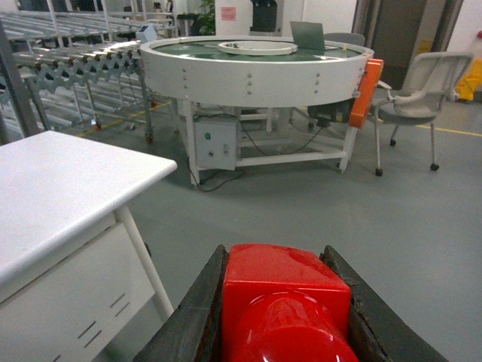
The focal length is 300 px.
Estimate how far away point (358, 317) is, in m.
0.072
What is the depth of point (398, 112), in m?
2.131
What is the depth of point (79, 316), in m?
0.705
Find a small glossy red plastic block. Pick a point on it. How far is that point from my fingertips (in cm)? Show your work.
Where the fingertips would meet: pixel (271, 257), depth ≈ 10.1 cm
Small glossy red plastic block: pixel (287, 303), depth ≈ 6.9 cm
Ahead = object depth − fingertip depth = 6.9 − 10.1 = -3.2 cm
Right of the fingertips ≈ 0.1 cm
Down from the fingertips ≈ 0.3 cm
Total distance = √(ahead² + right² + down²) = √((-3.2)² + 0.1² + 0.3²) = 3.2 cm
